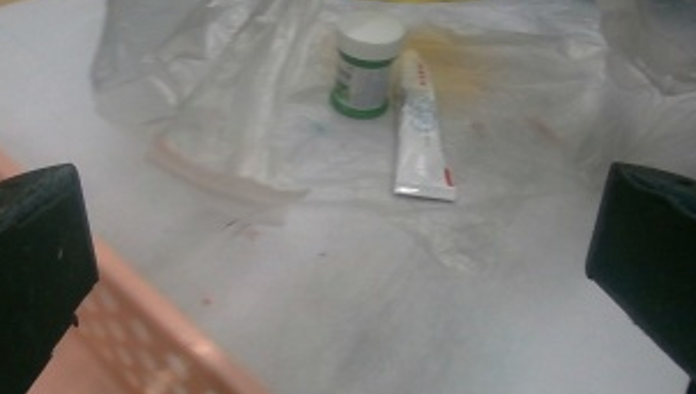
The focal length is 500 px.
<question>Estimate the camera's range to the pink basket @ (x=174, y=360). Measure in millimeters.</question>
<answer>126</answer>
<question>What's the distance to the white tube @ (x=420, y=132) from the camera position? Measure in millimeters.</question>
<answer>306</answer>
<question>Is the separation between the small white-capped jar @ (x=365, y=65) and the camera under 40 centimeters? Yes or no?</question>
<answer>Yes.</answer>
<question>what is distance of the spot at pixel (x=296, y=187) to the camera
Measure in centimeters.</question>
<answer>27.4</answer>
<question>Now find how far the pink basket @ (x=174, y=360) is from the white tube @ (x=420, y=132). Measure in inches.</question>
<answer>8.5</answer>
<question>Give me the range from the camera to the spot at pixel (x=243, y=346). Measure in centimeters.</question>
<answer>20.5</answer>
